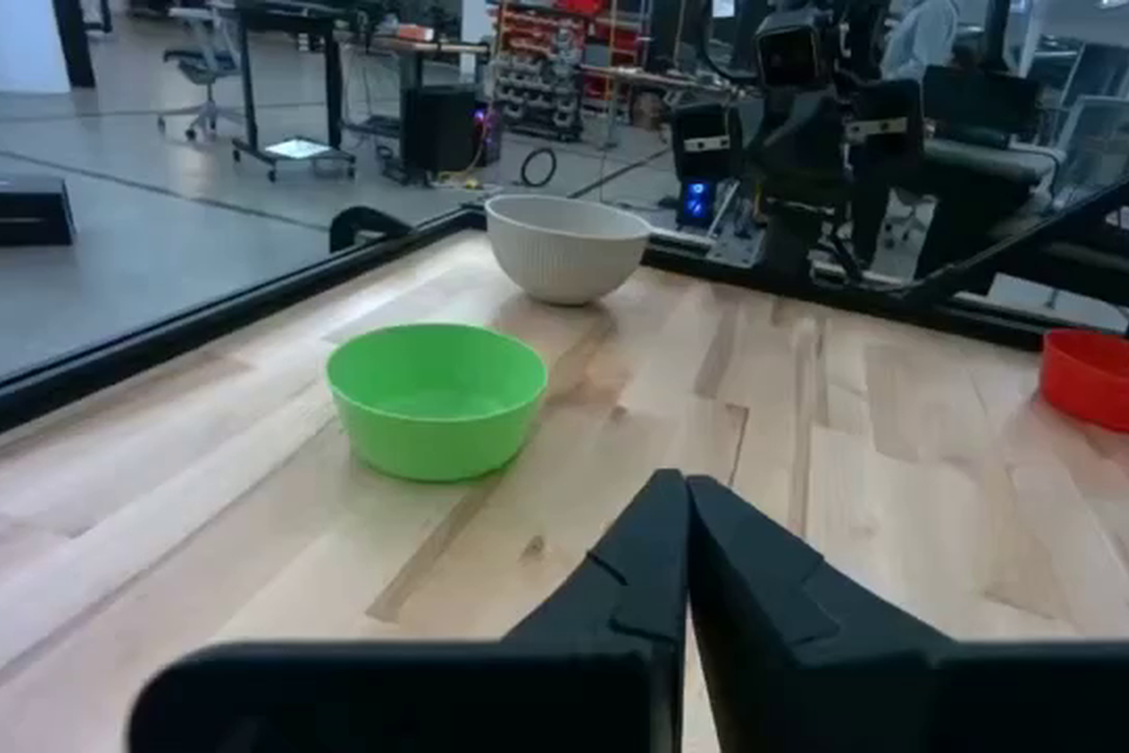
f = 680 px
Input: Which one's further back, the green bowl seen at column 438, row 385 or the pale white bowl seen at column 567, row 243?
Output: pale white bowl
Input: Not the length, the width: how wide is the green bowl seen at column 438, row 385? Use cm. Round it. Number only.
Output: 10
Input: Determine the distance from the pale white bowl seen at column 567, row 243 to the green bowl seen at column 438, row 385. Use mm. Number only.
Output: 198
